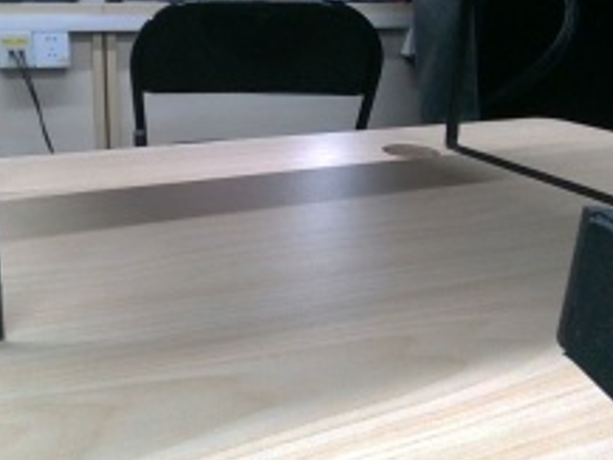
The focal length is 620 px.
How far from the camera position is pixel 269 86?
1.049m

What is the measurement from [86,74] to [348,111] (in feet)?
2.340

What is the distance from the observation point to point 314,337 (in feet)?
0.945

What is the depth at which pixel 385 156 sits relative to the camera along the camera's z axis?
618 mm

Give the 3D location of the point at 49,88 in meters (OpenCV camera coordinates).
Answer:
(-0.635, -0.350, 1.429)

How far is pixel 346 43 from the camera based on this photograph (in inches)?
40.18

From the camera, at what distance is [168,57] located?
1000mm

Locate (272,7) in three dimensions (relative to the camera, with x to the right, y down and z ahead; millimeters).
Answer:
(-55, -359, 971)

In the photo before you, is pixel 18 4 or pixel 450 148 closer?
pixel 450 148

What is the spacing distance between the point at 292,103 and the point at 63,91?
1.942 ft

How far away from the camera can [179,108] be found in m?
1.479

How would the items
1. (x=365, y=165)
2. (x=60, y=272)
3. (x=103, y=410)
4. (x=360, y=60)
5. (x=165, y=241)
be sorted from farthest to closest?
(x=360, y=60), (x=365, y=165), (x=165, y=241), (x=60, y=272), (x=103, y=410)

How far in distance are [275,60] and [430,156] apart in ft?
1.576

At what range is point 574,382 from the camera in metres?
0.270

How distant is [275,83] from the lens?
104.7 centimetres

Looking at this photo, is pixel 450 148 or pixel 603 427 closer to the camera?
pixel 603 427

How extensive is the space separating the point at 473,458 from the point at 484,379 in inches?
2.02

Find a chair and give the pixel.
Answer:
(255, 60)
